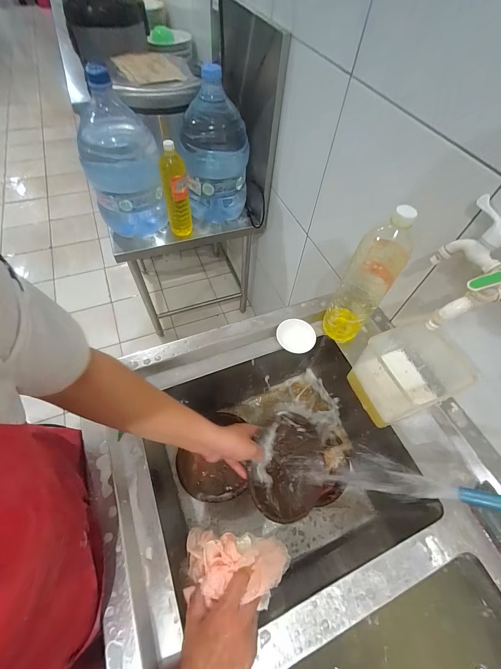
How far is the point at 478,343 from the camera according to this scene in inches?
20.05

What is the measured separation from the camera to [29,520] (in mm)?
233

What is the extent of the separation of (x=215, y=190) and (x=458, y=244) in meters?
0.802

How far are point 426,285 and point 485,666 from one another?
0.626 meters

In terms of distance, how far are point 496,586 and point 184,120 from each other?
51.60 inches

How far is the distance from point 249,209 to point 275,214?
112 millimetres

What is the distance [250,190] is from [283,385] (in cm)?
81.5

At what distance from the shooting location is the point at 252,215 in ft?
3.978

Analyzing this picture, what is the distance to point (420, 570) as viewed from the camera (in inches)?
17.41

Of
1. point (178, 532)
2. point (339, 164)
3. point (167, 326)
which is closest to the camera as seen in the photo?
point (178, 532)

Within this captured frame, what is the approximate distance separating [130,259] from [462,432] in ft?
3.609

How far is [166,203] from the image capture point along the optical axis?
1.010 meters

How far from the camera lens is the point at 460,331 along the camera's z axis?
1.737ft

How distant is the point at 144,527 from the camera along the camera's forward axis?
1.499 ft

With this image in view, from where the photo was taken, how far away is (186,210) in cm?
103.5

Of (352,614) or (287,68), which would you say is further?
(287,68)

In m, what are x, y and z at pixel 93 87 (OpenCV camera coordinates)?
(-0.419, -0.661, 0.767)

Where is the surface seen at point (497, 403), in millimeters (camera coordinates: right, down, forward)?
(440, 123, 511)

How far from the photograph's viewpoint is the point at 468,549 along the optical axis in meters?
0.467

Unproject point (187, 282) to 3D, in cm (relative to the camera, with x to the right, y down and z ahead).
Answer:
(-40.4, -32.9, 182.8)

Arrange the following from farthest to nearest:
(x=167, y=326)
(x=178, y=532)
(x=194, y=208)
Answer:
(x=167, y=326) > (x=194, y=208) > (x=178, y=532)

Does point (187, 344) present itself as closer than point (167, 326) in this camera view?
Yes

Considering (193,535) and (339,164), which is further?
(339,164)
